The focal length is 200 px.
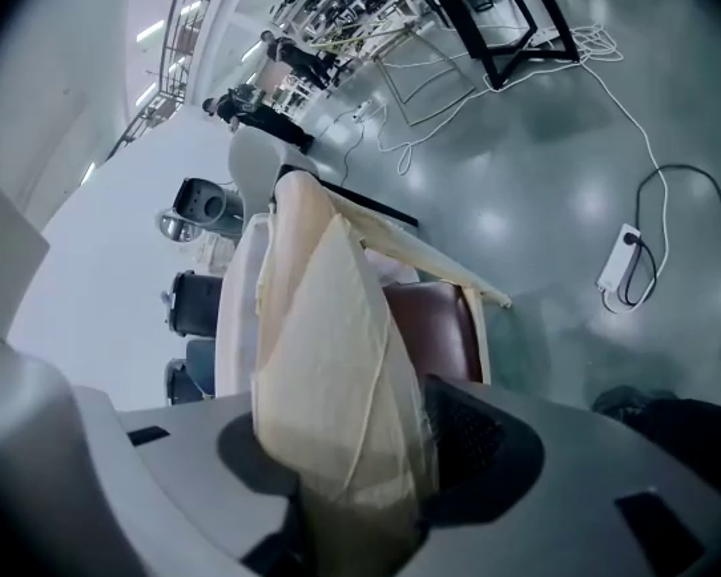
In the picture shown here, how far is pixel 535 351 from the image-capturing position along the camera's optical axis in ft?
1.50

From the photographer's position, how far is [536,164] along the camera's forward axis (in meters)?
0.49

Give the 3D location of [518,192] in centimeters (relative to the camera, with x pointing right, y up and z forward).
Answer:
(55.5, 34.4, 54.6)

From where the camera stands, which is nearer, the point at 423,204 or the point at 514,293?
the point at 514,293

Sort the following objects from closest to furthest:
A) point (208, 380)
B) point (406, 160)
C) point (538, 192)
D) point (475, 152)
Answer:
point (538, 192)
point (475, 152)
point (406, 160)
point (208, 380)

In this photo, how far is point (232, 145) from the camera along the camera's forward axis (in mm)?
548

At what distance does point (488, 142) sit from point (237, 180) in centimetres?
104.6

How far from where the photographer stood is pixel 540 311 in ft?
1.52

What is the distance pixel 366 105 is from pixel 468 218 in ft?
5.65

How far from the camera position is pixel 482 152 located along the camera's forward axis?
65.9 centimetres

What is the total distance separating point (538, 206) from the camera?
49.0cm

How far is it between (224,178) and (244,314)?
118.69 inches

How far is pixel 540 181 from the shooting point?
482 millimetres

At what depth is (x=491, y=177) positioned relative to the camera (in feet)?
2.05

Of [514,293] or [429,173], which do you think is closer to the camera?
[514,293]

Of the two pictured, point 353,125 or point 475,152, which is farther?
point 353,125

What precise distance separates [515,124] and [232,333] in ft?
3.78

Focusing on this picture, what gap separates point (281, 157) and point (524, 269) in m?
0.80

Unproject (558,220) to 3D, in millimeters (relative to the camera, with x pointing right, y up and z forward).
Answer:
(615, 213, 439)

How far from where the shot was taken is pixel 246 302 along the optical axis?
0.982 ft

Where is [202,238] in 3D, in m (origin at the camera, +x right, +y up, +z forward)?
(-1.948, 0.590, 2.127)

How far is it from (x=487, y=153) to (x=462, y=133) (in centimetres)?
21.1

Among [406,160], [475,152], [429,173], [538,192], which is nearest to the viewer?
[538,192]
